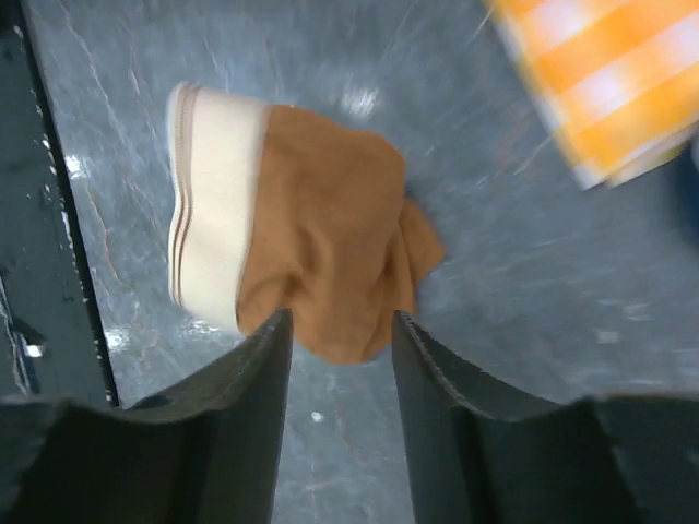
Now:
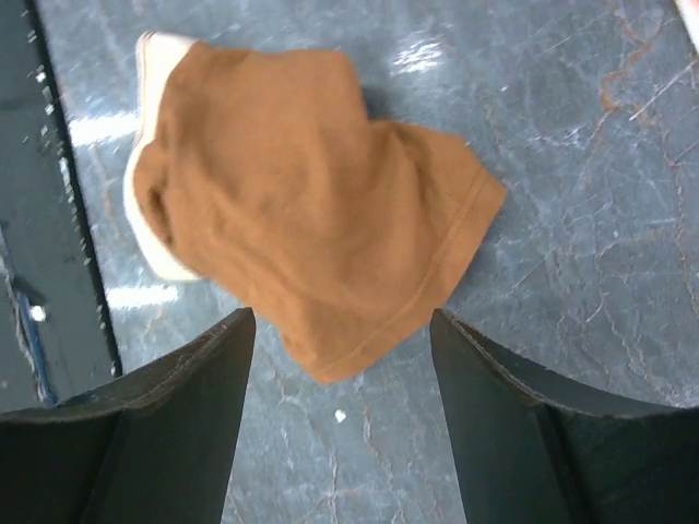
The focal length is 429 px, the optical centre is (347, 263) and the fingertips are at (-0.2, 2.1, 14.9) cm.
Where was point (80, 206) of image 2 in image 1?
[80, 252]
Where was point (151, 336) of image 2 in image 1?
[145, 363]
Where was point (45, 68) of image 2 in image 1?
[48, 136]
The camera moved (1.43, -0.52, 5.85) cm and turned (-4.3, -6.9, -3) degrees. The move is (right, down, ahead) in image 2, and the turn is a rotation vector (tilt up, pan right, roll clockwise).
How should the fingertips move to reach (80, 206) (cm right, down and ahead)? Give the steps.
Same point in image 1: (80, 252)
Lens distortion: small
Corrected for the turn = (80, 252) rotated by (4.3, 6.9, 3) degrees = (147, 209)
Shift in x = 147 - 80 = 67 px
Pixels from centre = 147 - 347 = -200 px
Depth = (focal length * move right - pixels from centre * move ahead) / shift = (429 * 1.43 - (-200) * 5.85) / 67 = (613.47 - (-1170)) / 67 = 1783.47 / 67 = 26.6 cm
Right of the camera ~ -16.8 cm
Down from the camera ~ -3.5 cm
Offset = (right, down, depth) - fingertips = (-16.8, -3.5, 26.6) - (-0.2, 2.1, 14.9) = (-16.6, -5.6, 11.7) cm
Between the fingers? no
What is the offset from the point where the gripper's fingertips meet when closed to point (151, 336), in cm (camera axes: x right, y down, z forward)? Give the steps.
Same point in image 1: (145, 363)
Lens distortion: small
Corrected for the turn = (145, 363) rotated by (4.3, 6.9, 3) degrees = (203, 317)
Shift in x = 203 - 151 = 52 px
Pixels from centre = 203 - 347 = -144 px
Depth = (focal length * move right - pixels from centre * move ahead) / shift = (429 * 1.43 - (-144) * 5.85) / 52 = (613.47 - (-842.4)) / 52 = 1455.87 / 52 = 28.0 cm
Right of the camera ~ -13.0 cm
Down from the camera ~ 4.9 cm
Offset = (right, down, depth) - fingertips = (-13.0, 4.9, 28.0) - (-0.2, 2.1, 14.9) = (-12.8, 2.8, 13.1) cm
Between the fingers? no
